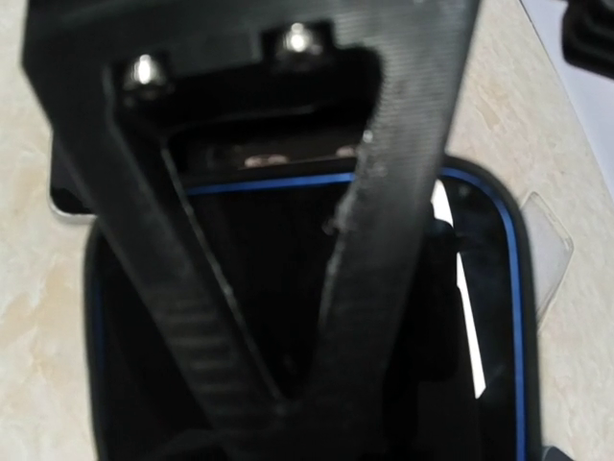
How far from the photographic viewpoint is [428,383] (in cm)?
7.7

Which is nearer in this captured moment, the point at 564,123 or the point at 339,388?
the point at 339,388

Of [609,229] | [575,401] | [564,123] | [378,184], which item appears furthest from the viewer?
[564,123]

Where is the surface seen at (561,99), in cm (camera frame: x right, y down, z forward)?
(32.8, -16.6, 56.4)

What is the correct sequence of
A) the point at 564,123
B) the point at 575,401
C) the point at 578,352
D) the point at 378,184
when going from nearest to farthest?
the point at 378,184
the point at 575,401
the point at 578,352
the point at 564,123

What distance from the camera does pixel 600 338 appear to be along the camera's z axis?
16.13 inches

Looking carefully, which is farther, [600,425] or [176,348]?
[600,425]

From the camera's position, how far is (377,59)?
0.058 meters

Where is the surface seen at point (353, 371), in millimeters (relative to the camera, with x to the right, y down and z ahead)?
(7, 20, 67)

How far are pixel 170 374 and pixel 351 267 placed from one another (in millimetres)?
39

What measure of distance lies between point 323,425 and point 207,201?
0.130ft

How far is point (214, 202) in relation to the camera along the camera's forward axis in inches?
3.12

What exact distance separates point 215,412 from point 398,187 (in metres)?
0.041

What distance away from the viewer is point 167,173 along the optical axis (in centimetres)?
7.1

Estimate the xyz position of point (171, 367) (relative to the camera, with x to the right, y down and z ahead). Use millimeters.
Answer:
(-22, 23, 81)

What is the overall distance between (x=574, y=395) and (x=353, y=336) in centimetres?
39.0

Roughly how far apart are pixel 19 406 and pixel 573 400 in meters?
0.394

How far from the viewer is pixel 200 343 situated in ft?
0.217

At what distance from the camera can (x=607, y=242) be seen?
1.577 feet

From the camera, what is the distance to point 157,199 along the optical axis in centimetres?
6.4

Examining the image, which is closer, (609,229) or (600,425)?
(600,425)

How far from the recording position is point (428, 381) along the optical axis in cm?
7.7

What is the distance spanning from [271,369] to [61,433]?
0.180m
